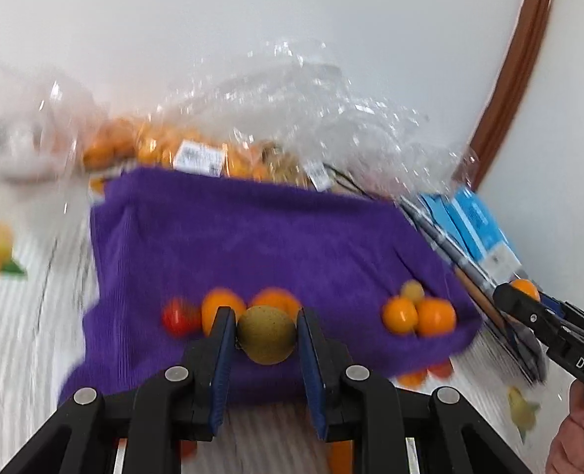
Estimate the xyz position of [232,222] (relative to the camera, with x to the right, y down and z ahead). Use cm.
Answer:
(-5.8, -1.4, 29.8)

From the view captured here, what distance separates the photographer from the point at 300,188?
34.2 cm

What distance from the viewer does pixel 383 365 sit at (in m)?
0.20

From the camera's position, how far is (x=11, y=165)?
0.562 feet

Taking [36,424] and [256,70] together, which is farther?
[256,70]

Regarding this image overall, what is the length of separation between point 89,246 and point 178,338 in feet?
0.40

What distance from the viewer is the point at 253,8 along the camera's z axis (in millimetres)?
332

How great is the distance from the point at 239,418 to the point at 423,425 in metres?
0.13

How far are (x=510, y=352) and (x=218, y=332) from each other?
0.39 m

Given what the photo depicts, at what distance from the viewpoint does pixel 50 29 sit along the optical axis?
0.23 metres

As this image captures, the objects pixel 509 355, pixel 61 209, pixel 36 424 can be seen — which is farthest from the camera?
pixel 509 355

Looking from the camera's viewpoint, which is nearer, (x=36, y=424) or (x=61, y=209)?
(x=36, y=424)

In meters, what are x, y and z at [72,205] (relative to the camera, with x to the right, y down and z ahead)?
(-0.209, -0.031, 0.234)

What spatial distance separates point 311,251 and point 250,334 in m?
0.21

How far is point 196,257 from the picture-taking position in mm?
239

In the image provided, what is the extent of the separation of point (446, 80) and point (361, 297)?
0.52 meters

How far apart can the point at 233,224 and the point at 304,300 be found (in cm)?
10.5

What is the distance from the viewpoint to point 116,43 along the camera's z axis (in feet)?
0.96

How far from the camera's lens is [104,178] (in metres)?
0.28

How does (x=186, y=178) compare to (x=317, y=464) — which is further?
(x=186, y=178)

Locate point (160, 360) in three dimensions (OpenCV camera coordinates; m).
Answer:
(-0.068, 0.066, 0.140)

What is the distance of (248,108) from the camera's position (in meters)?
0.39

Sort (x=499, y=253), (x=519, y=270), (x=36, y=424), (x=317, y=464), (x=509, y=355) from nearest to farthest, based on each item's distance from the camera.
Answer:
(x=36, y=424) < (x=317, y=464) < (x=509, y=355) < (x=499, y=253) < (x=519, y=270)
